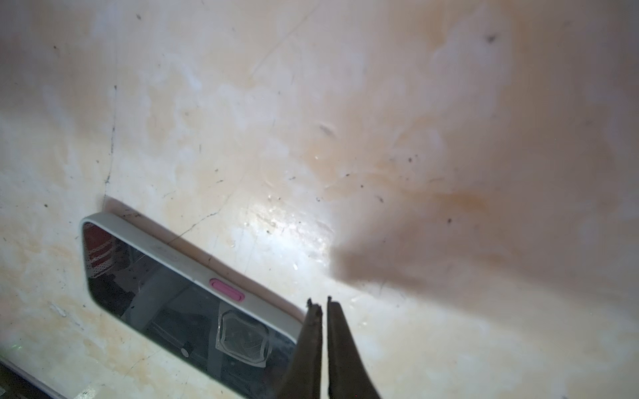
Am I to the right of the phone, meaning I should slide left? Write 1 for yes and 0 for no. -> 1
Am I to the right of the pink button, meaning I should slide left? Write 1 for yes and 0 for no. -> 1
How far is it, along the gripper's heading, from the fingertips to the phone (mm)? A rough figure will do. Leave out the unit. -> 36
